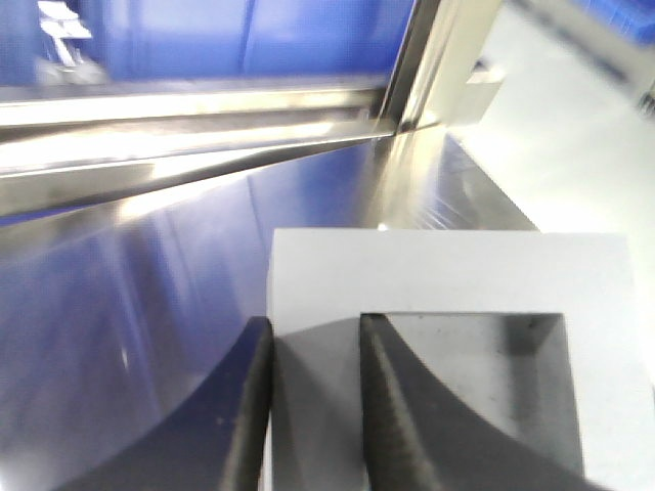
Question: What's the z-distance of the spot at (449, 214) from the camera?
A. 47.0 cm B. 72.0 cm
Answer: A.

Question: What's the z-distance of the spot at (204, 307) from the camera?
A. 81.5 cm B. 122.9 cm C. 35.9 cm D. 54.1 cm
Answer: C.

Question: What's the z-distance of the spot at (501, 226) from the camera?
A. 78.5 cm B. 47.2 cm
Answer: B.

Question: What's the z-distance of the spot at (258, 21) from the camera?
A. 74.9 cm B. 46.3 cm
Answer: B.

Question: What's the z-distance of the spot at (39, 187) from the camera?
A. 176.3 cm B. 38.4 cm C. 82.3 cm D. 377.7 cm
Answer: B.

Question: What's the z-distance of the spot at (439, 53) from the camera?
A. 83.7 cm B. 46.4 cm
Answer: B.

